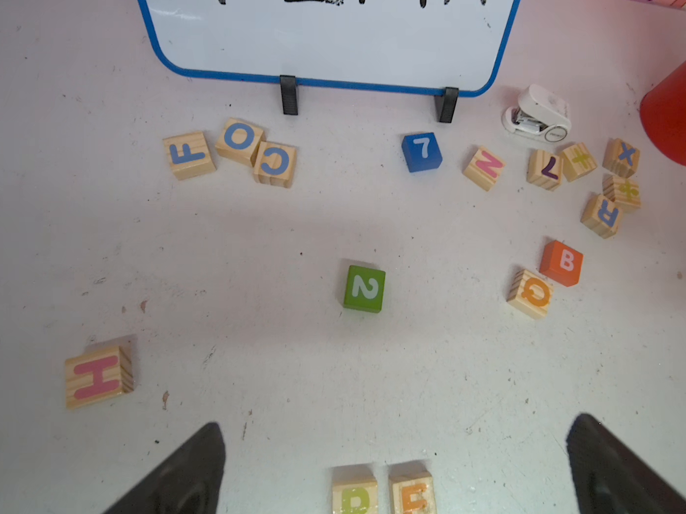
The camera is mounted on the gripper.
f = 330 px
How much distance separates the camera from the green painted cube at [366, 279]?
1) 13.5 cm 2) 93.6 cm 3) 49.1 cm 4) 25.8 cm
Answer:
4)
Determine if the end effector, advanced 6 cm along its pointing direction, would still be short of the block at [101, 379].
1) No 2) Yes
Answer:
2)
Give the lateral move that would center the gripper on the green painted cube at [366, 279].
Answer:
1.2 cm left.
Compute the lateral displacement of the block at [101, 379] from the center of the fingertips.
1) 17.6 cm left 2) 17.6 cm right
Answer:
1)
